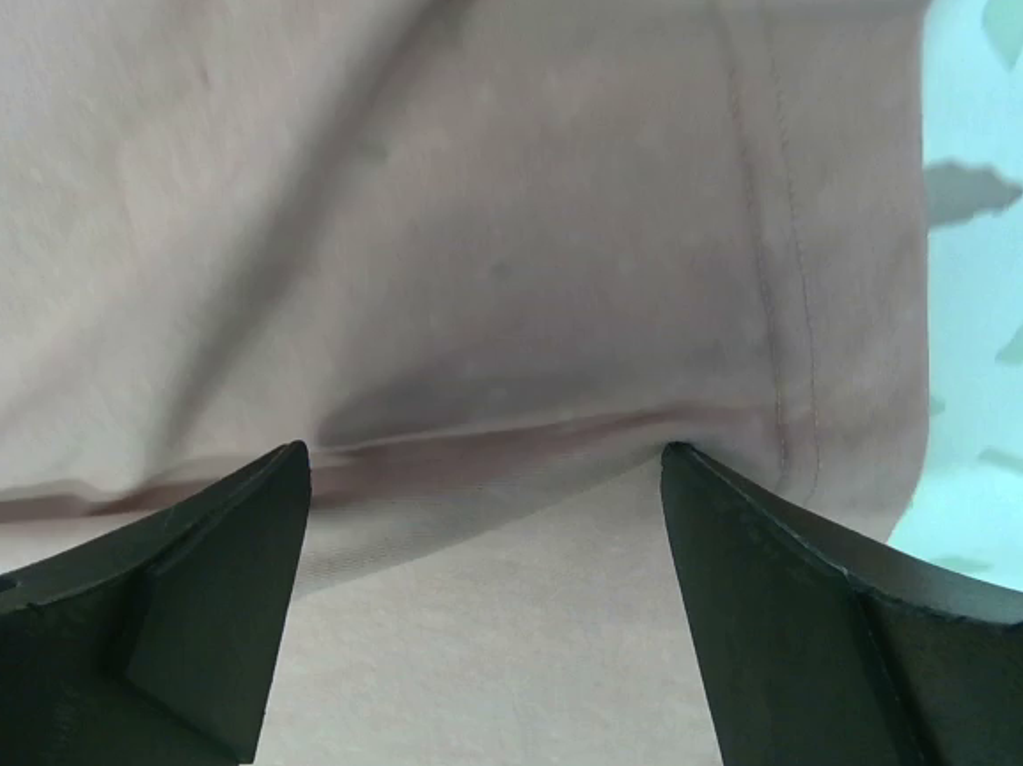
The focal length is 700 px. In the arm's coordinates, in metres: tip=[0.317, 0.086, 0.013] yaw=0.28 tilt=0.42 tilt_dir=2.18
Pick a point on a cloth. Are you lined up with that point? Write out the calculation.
Cloth: pixel (486, 220)
Where the gripper would land: (487, 450)
Offset right in the picture ≈ 0.000 m
Offset up in the picture ≈ 0.051 m
Picture right, in the arm's axes = (cos(yaw), sin(yaw)) = (cos(0.28), sin(0.28)) = (0.961, 0.276)
Picture up, in the arm's axes = (-sin(yaw), cos(yaw)) = (-0.276, 0.961)
Move = offset right × picture right + offset up × picture up = 0.000 × (0.961, 0.276) + 0.051 × (-0.276, 0.961) = (-0.014, 0.049) m
Goal = tip + move = (0.317, 0.086) + (-0.014, 0.049) = (0.303, 0.135) m
Distance to move = √((-0.014)² + 0.049²) = 0.051 m
Lined up (within 0.02 m)? 0.051 ≥ 0.02, so no
